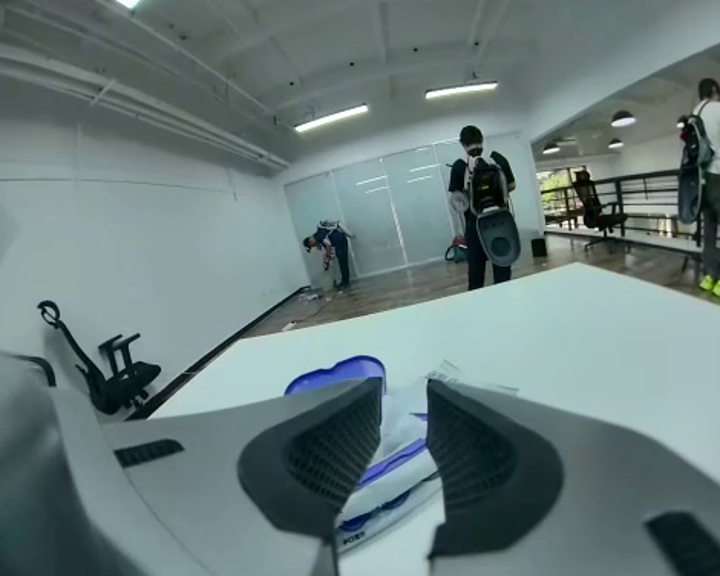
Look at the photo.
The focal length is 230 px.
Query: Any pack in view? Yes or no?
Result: Yes.
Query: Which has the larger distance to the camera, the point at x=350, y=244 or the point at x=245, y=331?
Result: point at x=350, y=244
